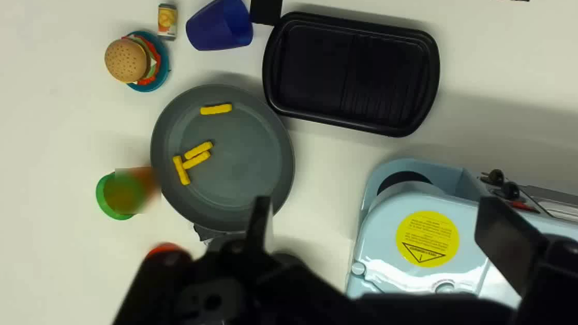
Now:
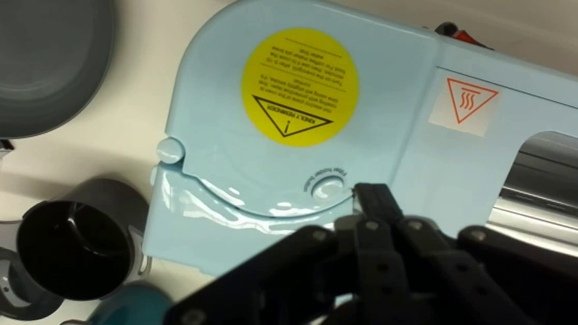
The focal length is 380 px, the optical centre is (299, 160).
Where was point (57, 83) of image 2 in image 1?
[255, 196]
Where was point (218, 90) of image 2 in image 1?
[383, 239]
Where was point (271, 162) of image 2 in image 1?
[412, 275]
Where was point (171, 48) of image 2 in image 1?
[325, 171]
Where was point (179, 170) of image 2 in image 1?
[363, 277]
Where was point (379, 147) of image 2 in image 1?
[473, 267]
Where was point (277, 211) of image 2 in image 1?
hidden
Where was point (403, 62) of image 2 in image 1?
hidden
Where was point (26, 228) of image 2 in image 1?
hidden
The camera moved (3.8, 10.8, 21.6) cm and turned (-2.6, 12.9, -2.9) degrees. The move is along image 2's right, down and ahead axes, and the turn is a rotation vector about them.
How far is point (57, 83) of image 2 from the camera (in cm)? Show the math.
In image 1: (255, 196)
Lens distortion: small
Corrected for the turn = (255, 196) rotated by (2.6, -12.9, 2.9) degrees = (163, 175)
Shift in x = 163 - 57 = 106 px
Pixels from centre = 163 - 299 = -136 px
Depth = (focal length × move right - pixels from centre × move ahead) / shift = (380 × 3.8 - (-136) × 21.6) / 106 = (1444 - (-2937.6)) / 106 = 4381.6 / 106 = 41.3 cm
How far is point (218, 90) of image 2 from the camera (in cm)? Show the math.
In image 1: (383, 239)
Lens distortion: small
Corrected for the turn = (383, 239) rotated by (2.6, -12.9, 2.9) degrees = (292, 221)
Shift in y = 221 - 90 = 131 px
Pixels from centre = 221 - 160 = 61 px
Depth = (focal length × move down - pixels from centre × move ahead) / shift = (380 × 10.8 - 61 × 21.6) / 131 = (4104 - 1317.6) / 131 = 2786.4 / 131 = 21.3 cm
